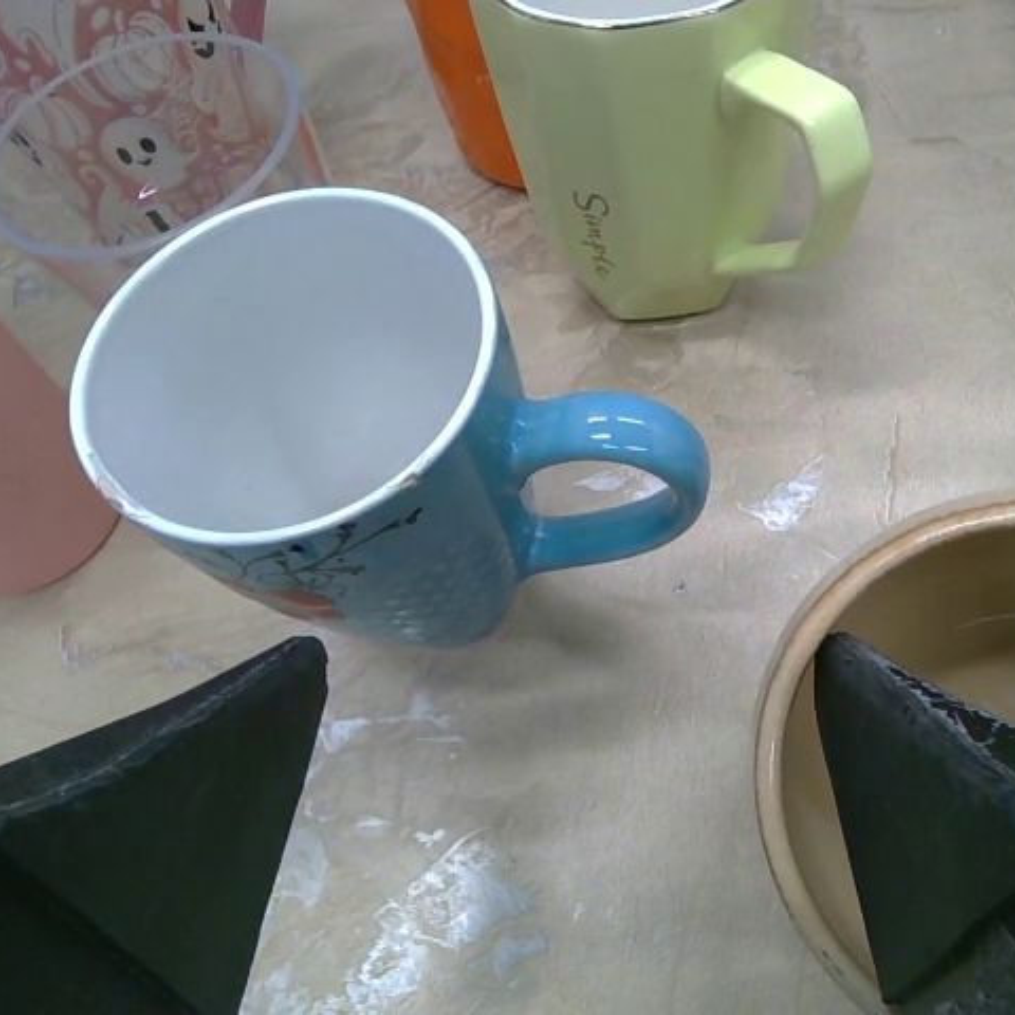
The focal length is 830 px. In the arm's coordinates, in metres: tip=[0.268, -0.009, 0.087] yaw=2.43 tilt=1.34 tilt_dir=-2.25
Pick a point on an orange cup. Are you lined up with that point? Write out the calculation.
Orange cup: pixel (449, 41)
Going straight down, the gripper lands at: (615, 750)
Offset right in the picture: about -0.044 m
Offset up in the picture: about 0.209 m
Picture right, in the arm's axes = (cos(yaw), sin(yaw)) = (cos(2.43), sin(2.43)) = (-0.757, 0.653)
Picture up, in the arm's axes = (-sin(yaw), cos(yaw)) = (-0.653, -0.757)
Move = offset right * picture right + offset up * picture up = -0.044 * (-0.757, 0.653) + 0.209 * (-0.653, -0.757) = (-0.103, -0.187) m
Target = tip + move = (0.268, -0.009) + (-0.103, -0.187) = (0.165, -0.196) m
Length of the move = sqrt((-0.103)^2 + (-0.187)^2) = 0.213 m
Lined up (within 0.02 m)? 0.213 >= 0.02, so no
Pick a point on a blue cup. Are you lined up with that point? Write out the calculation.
Blue cup: pixel (299, 402)
Going straight down, the gripper lands at: (615, 750)
Offset right in the picture: about -0.072 m
Offset up in the picture: about 0.075 m
Picture right, in the arm's axes = (cos(yaw), sin(yaw)) = (cos(2.43), sin(2.43)) = (-0.757, 0.653)
Picture up, in the arm's axes = (-sin(yaw), cos(yaw)) = (-0.653, -0.757)
Move = offset right * picture right + offset up * picture up = -0.072 * (-0.757, 0.653) + 0.075 * (-0.653, -0.757) = (0.006, -0.104) m
Target = tip + move = (0.268, -0.009) + (0.006, -0.104) = (0.274, -0.113) m
Length of the move = sqrt(0.006^2 + (-0.104)^2) = 0.104 m
Lined up (within 0.02 m)? 0.104 >= 0.02, so no
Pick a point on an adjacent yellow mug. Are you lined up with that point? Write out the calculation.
Adjacent yellow mug: pixel (648, 106)
Going straight down, the gripper lands at: (615, 750)
Offset right in the picture: about 0.019 m
Offset up in the picture: about 0.123 m
Picture right, in the arm's axes = (cos(yaw), sin(yaw)) = (cos(2.43), sin(2.43)) = (-0.757, 0.653)
Picture up, in the arm's axes = (-sin(yaw), cos(yaw)) = (-0.653, -0.757)
Move = offset right * picture right + offset up * picture up = 0.019 * (-0.757, 0.653) + 0.123 * (-0.653, -0.757) = (-0.095, -0.081) m
Target = tip + move = (0.268, -0.009) + (-0.095, -0.081) = (0.173, -0.090) m
Length of the move = sqrt((-0.095)^2 + (-0.081)^2) = 0.125 m
Lined up (within 0.02 m)? 0.125 >= 0.02, so no
